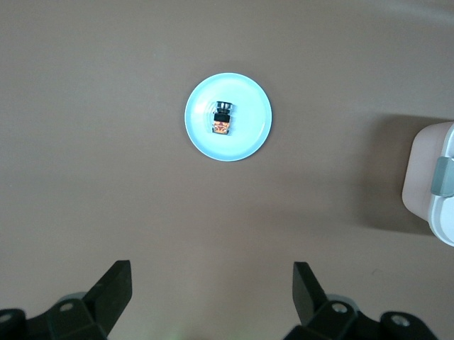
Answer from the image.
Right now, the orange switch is 446mm from the gripper tips.
